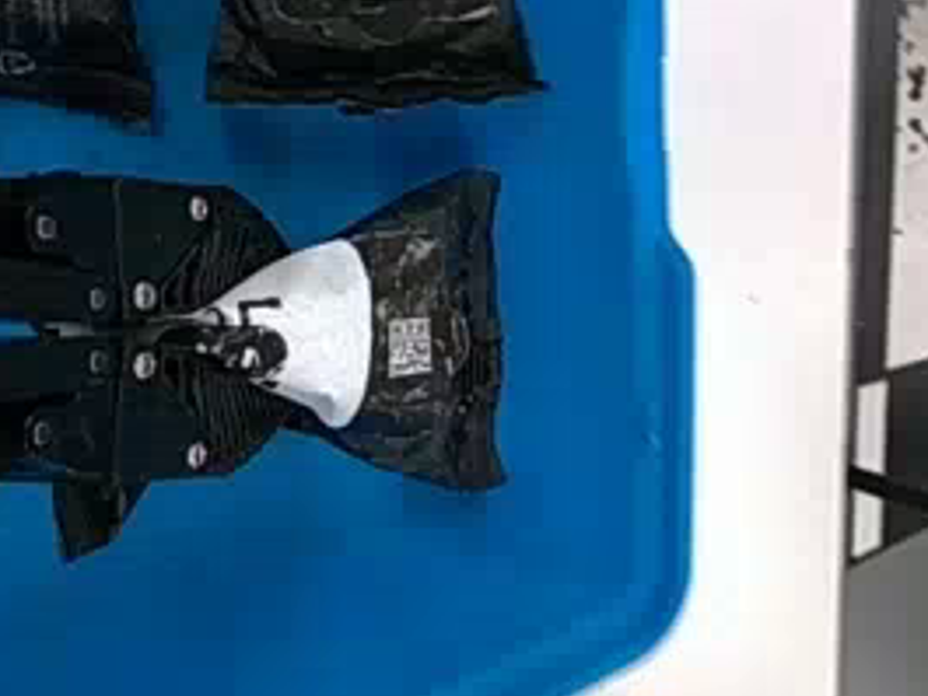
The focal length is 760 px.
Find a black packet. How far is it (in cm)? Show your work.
Pixel: (372, 26)
Edge pixels: (222, 12), (516, 12)
Size in the image = 516 - 222 = 294 px
True size ~ 7.5 cm
Distance = focal length * true size / size in the image = 760 * 7.5 / 294 = 19.4 cm
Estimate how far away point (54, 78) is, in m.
0.180
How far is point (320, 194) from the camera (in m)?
0.229
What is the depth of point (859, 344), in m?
1.642
